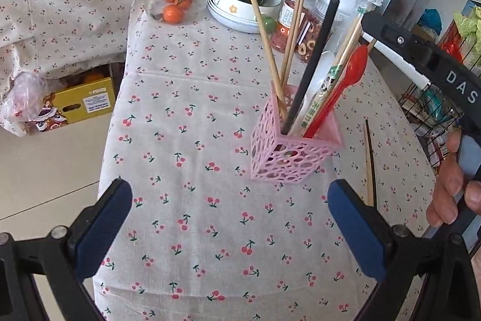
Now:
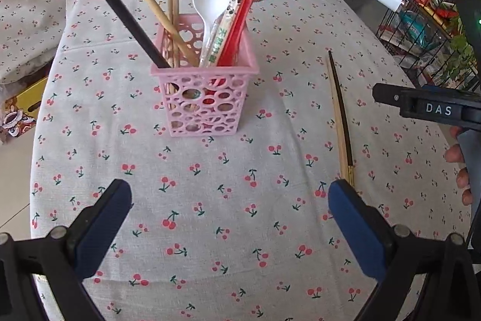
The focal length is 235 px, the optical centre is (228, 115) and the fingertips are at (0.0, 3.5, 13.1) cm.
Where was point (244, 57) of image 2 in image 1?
[331, 131]
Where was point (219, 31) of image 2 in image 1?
[313, 104]
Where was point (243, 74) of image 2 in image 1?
[332, 147]
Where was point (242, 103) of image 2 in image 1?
[319, 164]
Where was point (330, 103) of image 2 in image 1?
[364, 165]
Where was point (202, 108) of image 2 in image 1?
[290, 163]
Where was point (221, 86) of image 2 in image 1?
[313, 151]
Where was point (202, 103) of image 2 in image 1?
[293, 160]
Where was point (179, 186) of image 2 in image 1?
[256, 220]
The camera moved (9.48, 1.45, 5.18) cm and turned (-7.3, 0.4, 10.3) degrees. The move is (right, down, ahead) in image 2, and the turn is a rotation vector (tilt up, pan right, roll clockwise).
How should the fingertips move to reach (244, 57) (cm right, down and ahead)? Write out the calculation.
Same point in image 1: (331, 131)
Lens distortion: too large to triangulate
Depth ≈ 18.2 cm
Right of the camera = (x − centre x) × depth / focal length = (244 − 228) × 18.2 / 235 = 1.2 cm
Down from the camera = (y − centre y) × depth / focal length = (57 − 115) × 18.2 / 235 = -4.5 cm
From the fingertips = (right, down, depth) − fingertips = (1.2, -4.5, 18.2) − (0.0, 3.5, 13.1) = (1.2, -8.0, 5.1) cm
If I closed now, would that point be between the fingertips? no
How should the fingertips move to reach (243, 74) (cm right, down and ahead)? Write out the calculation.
Same point in image 1: (332, 147)
Lens distortion: too large to triangulate
Depth ≈ 16.4 cm
Right of the camera = (x − centre x) × depth / focal length = (243 − 228) × 16.4 / 235 = 1.0 cm
Down from the camera = (y − centre y) × depth / focal length = (74 − 115) × 16.4 / 235 = -2.9 cm
From the fingertips = (right, down, depth) − fingertips = (1.0, -2.9, 16.4) − (0.0, 3.5, 13.1) = (1.0, -6.4, 3.3) cm
If I closed now, would that point be between the fingertips? no
